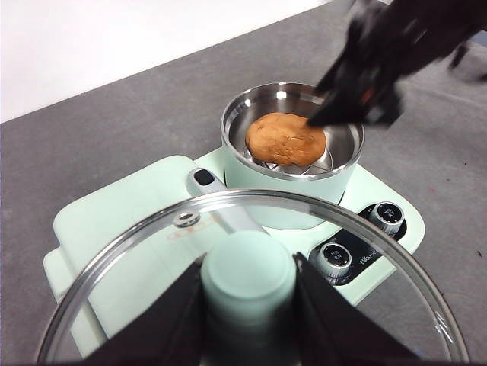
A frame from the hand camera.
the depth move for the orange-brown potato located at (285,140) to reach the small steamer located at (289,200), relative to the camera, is closer
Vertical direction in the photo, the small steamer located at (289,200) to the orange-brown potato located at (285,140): up.
